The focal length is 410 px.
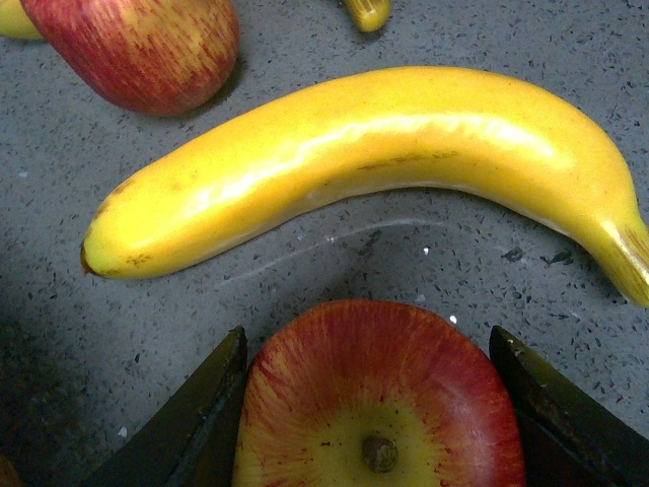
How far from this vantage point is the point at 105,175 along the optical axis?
177 mm

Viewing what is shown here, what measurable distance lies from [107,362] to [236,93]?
125 mm

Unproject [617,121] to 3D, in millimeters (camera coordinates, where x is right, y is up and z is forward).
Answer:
(117, 51, 160)

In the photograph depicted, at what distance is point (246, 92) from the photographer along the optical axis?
18.2cm

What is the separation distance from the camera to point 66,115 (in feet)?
0.624

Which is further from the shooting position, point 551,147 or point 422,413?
point 551,147

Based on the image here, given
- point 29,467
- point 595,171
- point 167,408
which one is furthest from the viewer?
point 29,467

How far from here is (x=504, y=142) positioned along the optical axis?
12.6cm

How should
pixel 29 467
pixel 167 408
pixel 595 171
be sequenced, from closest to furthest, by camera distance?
pixel 167 408
pixel 595 171
pixel 29 467

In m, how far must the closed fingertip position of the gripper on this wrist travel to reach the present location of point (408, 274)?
0.055

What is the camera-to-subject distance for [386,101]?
12.9 cm

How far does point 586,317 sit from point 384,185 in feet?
0.276

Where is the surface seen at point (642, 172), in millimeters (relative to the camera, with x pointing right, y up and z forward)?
(122, 29, 153)

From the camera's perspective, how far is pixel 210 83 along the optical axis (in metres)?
0.162

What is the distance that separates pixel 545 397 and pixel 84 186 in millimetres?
187

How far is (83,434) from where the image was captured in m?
0.145

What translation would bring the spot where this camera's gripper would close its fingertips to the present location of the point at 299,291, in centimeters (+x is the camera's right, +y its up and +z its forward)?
(-1.8, 0.5, 5.1)

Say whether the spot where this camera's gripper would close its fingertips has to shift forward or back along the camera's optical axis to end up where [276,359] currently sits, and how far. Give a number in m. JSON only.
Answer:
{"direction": "back", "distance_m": 0.019}

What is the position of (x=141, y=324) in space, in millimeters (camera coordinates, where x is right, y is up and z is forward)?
(-70, -29, 155)

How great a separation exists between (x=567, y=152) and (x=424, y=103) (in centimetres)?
4.6

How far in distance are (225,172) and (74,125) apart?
10.8 cm

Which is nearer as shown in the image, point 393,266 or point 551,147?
point 551,147

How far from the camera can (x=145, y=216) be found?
0.131m

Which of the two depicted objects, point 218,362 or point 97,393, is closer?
point 218,362

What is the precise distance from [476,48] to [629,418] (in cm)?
15.4

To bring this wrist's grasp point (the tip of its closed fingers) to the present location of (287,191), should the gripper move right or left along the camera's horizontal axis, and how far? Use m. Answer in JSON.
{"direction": "left", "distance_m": 0.021}

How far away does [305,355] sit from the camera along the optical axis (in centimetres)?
8.1
